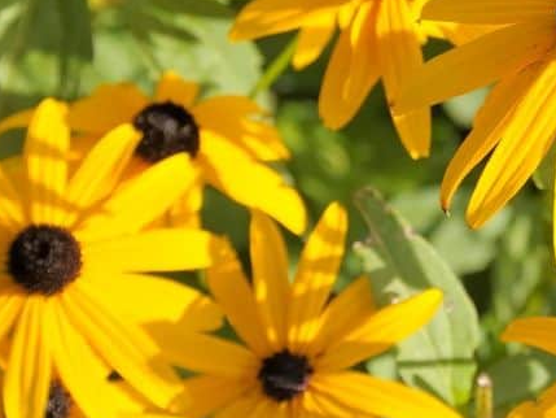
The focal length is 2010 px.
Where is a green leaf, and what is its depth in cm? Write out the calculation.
Location: (411, 277)
Endpoints: (367, 188), (465, 401)
Span in the image = √((465 − 367)² + (401 − 188)²) = 234 px
Real span ≈ 4.4 cm
Depth = focal length × real span ÷ span in the image = 2010 × 4.4 ÷ 234 = 37.8 cm
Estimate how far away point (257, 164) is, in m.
0.381
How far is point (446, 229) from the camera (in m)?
0.442
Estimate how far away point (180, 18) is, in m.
0.434
